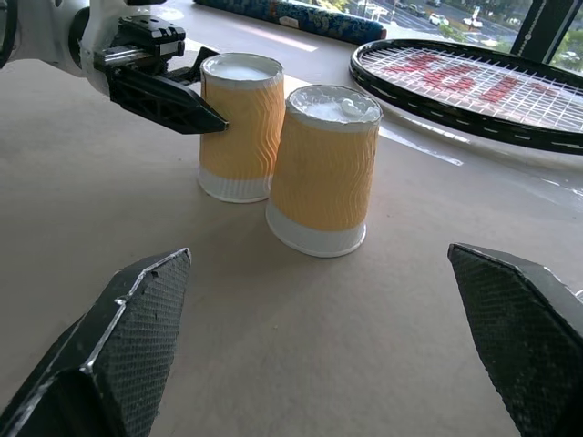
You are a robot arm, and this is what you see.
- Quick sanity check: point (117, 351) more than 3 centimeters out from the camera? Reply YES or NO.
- YES
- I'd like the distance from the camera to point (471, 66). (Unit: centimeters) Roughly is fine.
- 49 centimeters
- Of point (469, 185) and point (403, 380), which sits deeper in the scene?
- point (469, 185)
